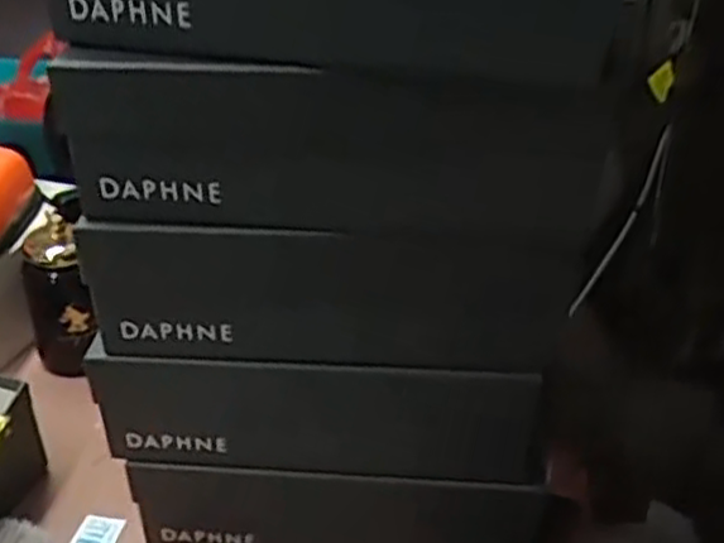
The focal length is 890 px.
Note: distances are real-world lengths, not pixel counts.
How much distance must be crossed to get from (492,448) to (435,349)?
108 millimetres

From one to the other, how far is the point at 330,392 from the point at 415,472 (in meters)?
0.089

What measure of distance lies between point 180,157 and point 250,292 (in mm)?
97

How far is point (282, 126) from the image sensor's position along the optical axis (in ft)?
1.584

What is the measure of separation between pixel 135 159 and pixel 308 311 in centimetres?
14.4

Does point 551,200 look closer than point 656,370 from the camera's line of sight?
Yes

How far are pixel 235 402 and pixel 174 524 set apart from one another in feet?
0.447

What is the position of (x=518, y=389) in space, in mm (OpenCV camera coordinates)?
(96, 73, 553)

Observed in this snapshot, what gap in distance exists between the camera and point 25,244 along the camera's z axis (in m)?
0.802

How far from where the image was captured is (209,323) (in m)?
0.558

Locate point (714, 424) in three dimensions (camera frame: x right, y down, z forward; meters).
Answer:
(0.407, 0.179, 1.057)

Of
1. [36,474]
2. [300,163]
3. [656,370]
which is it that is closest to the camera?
[300,163]

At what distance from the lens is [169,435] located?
1.990 feet

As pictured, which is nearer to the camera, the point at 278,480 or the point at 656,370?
the point at 278,480

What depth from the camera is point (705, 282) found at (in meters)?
1.008

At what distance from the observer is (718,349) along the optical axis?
989 mm

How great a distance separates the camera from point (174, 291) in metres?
0.545

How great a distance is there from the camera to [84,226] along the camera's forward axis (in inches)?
20.76

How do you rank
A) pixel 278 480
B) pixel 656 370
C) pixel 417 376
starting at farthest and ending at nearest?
pixel 656 370
pixel 278 480
pixel 417 376

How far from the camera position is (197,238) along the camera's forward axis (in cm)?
52.7

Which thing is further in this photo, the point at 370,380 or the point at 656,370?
the point at 656,370

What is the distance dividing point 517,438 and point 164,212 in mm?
264

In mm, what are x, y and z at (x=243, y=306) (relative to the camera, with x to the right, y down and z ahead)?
(-75, 22, 554)
